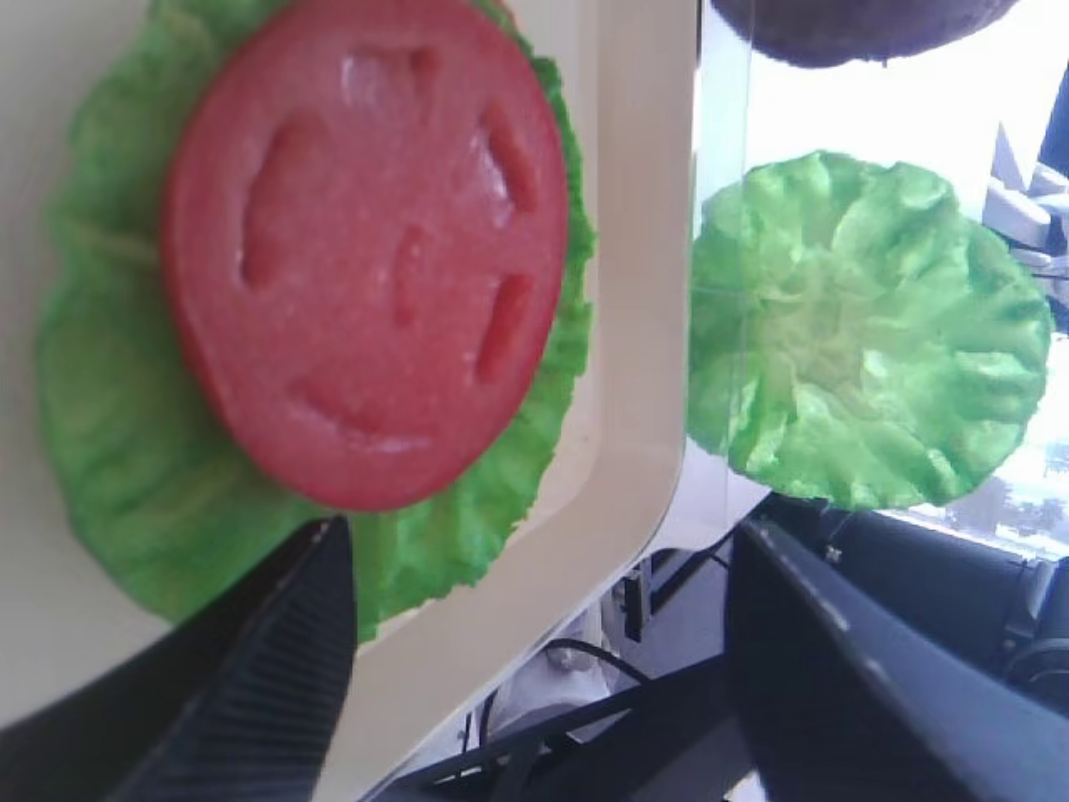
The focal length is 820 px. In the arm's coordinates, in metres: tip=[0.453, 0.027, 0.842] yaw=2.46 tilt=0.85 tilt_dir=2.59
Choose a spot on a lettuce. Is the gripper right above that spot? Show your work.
Lettuce: pixel (871, 333)
Spot straight below the gripper: (423, 503)
Gap right in the image ≈ 0.170 m
Gap up in the image ≈ 0.000 m
Image right, in the arm's axes = (cos(yaw), sin(yaw)) = (cos(2.46), sin(2.46)) = (-0.777, 0.630)
Image up, in the arm's axes = (-sin(yaw), cos(yaw)) = (-0.630, -0.777)
Move = gap right × image right + gap up × image up = 0.170 × (-0.777, 0.630) + 0.000 × (-0.630, -0.777) = (-0.132, 0.107) m
Goal = tip + move = (0.453, 0.027) + (-0.132, 0.107) = (0.321, 0.134) m
Distance to move = √((-0.132)² + 0.107²) = 0.170 m
Lined up (within 0.02 m)? 0.170 ≥ 0.02, so no
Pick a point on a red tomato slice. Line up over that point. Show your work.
Red tomato slice: pixel (364, 208)
Spot straight below the gripper: (423, 503)
Gap right in the image ≈ -0.010 m
Gap up in the image ≈ 0.050 m
Image right, in the arm's axes = (cos(yaw), sin(yaw)) = (cos(2.46), sin(2.46)) = (-0.777, 0.630)
Image up, in the arm's axes = (-sin(yaw), cos(yaw)) = (-0.630, -0.777)
Move = gap right × image right + gap up × image up = -0.010 × (-0.777, 0.630) + 0.050 × (-0.630, -0.777) = (-0.024, -0.045) m
Goal = tip + move = (0.453, 0.027) + (-0.024, -0.045) = (0.429, -0.018) m
Distance to move = √((-0.024)² + (-0.045)²) = 0.051 m
Already lined up (within 0.02 m)? 0.051 ≥ 0.02, so no
